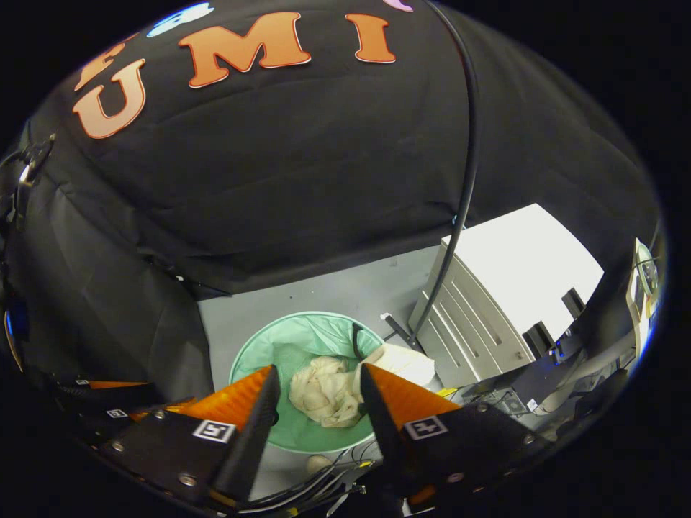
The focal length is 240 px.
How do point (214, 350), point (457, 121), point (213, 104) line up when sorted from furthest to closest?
1. point (214, 350)
2. point (457, 121)
3. point (213, 104)

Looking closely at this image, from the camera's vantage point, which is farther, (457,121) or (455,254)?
(457,121)

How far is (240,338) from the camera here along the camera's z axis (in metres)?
0.959

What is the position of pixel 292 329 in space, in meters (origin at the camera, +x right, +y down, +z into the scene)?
(-0.116, 0.180, 0.487)

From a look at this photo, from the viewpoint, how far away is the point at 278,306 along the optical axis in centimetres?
108.2

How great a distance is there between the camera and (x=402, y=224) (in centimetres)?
108.9

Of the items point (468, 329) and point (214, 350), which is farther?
point (214, 350)

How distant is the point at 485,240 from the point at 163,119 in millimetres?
973

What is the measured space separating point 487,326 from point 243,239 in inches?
35.44

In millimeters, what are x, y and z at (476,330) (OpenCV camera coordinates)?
(316, 184, 453)

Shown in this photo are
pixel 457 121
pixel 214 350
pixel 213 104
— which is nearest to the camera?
pixel 213 104

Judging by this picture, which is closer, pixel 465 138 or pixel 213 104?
pixel 213 104

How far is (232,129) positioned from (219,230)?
1.488ft

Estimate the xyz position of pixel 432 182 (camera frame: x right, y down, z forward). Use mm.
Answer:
(405, -389, 936)

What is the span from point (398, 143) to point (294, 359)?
0.903 meters

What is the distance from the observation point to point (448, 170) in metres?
0.902

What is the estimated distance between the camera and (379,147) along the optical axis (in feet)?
2.424

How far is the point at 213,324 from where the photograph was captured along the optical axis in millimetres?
1006

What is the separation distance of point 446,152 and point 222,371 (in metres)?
1.502

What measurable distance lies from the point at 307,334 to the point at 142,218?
832mm

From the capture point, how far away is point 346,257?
115.5 centimetres

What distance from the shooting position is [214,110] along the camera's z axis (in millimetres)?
450

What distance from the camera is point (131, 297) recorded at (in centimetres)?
60.2
